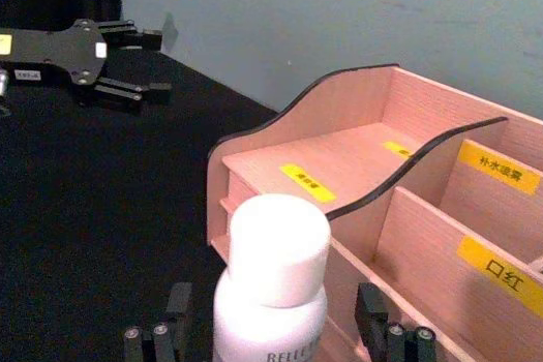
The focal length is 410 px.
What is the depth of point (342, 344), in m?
0.234
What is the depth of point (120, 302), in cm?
28.7
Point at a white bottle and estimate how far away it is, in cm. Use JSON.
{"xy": [271, 301], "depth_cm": 13.9}
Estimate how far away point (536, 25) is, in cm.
33.2
